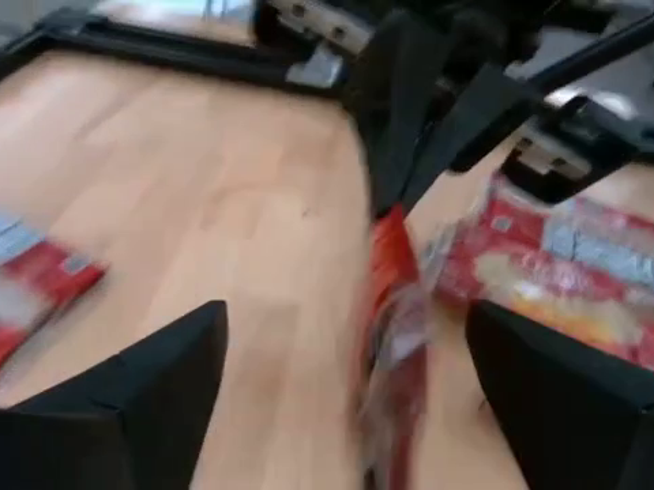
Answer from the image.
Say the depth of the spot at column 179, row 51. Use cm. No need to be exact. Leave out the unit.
50
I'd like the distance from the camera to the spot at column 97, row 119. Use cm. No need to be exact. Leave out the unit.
41
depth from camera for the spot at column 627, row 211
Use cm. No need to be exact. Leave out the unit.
41
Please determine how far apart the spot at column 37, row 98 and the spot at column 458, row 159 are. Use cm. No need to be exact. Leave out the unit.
42
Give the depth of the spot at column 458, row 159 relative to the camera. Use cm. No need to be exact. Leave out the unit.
21
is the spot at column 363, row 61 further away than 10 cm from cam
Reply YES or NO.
YES
